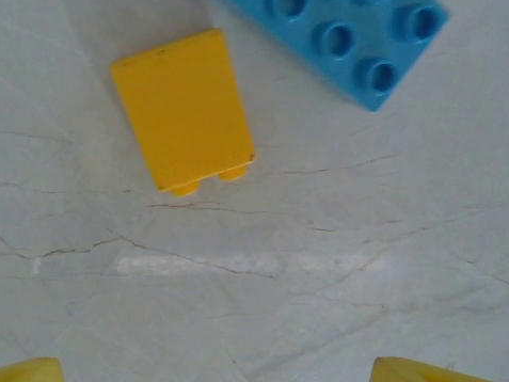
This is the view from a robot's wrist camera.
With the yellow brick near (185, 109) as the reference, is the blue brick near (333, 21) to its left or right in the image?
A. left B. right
B
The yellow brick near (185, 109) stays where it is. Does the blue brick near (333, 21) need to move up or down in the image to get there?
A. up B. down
B
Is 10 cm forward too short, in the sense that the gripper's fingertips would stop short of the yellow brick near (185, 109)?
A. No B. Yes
A
